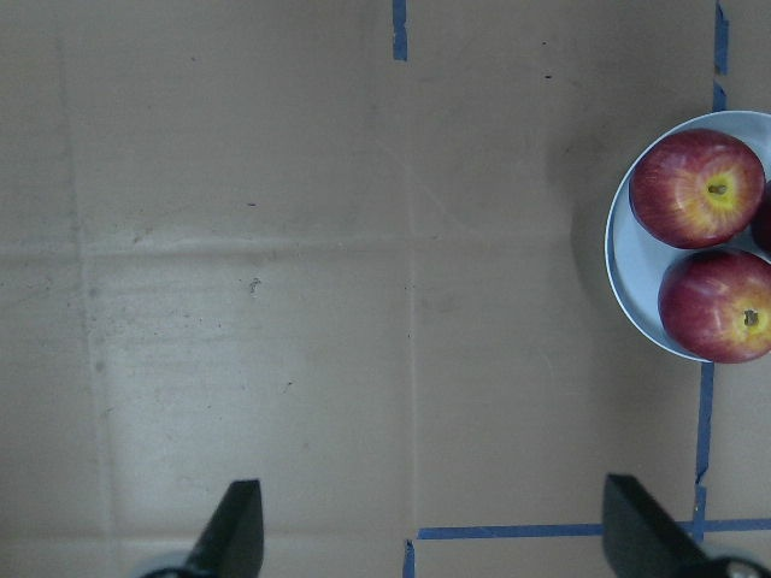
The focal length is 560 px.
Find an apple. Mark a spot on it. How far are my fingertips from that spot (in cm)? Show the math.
Where the fingertips would meet: pixel (429, 490), depth ≈ 16.0 cm
Apple: pixel (696, 186), depth ≈ 34.9 cm
Forward = object depth − fingertip depth = 34.9 − 16.0 = 18.9 cm
Right of the fingertips ≈ 18.1 cm
Down from the fingertips ≈ -12.2 cm
Distance = √(forward² + right² + down²) = √(18.9² + 18.1² + (-12.2)²) = 28.9 cm
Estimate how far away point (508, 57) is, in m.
0.41
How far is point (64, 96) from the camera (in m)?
0.41
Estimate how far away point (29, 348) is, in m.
0.43
